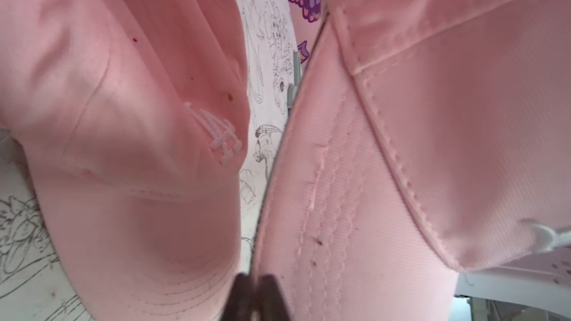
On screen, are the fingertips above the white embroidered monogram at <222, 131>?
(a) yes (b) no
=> (b) no
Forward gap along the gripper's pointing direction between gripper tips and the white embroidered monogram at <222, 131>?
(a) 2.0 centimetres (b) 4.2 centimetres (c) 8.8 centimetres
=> (c) 8.8 centimetres
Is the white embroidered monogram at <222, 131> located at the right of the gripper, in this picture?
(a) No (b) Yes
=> (a) No
